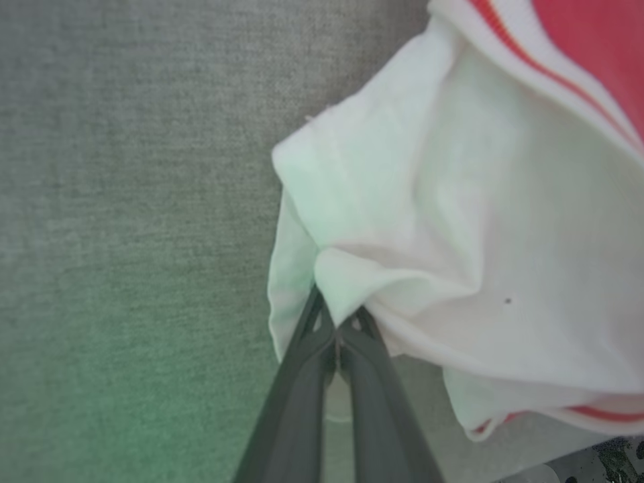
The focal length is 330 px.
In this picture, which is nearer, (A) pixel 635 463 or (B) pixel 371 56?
(B) pixel 371 56

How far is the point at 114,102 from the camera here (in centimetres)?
8.0

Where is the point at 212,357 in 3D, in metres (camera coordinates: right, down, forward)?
(-0.032, 0.034, 0.098)

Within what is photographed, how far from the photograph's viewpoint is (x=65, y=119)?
78mm

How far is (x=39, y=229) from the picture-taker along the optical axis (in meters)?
0.080

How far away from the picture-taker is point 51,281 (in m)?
0.083

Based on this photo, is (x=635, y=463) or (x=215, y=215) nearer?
(x=215, y=215)

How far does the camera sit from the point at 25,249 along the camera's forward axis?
3.16 inches

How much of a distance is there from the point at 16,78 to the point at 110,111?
2.0 centimetres

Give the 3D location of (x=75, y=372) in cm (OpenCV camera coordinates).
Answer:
(-6.5, 3.4, 8.9)

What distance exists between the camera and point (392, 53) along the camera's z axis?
9.6 centimetres

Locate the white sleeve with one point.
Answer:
(451, 200)

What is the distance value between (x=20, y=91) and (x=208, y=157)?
4.3 centimetres

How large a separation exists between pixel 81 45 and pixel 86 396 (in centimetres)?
8.9

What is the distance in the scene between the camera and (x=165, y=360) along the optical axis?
3.72 inches

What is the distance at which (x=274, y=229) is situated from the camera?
0.315 ft

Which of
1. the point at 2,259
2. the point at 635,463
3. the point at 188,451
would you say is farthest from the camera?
the point at 635,463

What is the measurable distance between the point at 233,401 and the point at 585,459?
549 mm
